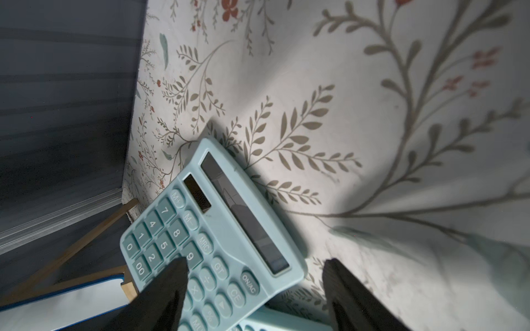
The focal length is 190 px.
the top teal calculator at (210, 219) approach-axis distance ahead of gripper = 5 centimeters
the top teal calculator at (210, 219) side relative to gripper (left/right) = left
